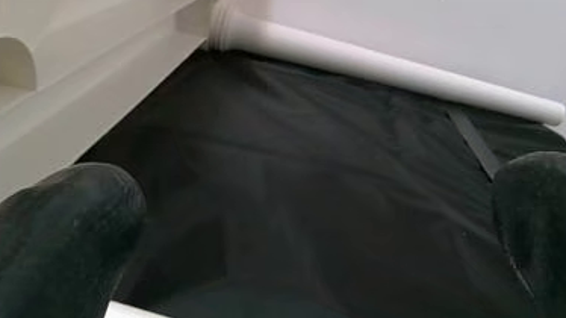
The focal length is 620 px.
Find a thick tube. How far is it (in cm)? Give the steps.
Position in the image: (235, 29)
Opposite edges: (212, 25), (555, 124)
Apparent size = √((555 - 212)² + (124 - 25)²) = 357 px
Physical size ≈ 36.0 cm
Distance = focal length · physical size / apparent size = 620 · 36.0 / 357 = 62.5 cm
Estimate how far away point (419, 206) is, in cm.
37.1
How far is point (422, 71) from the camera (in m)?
0.621
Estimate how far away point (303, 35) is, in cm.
61.9
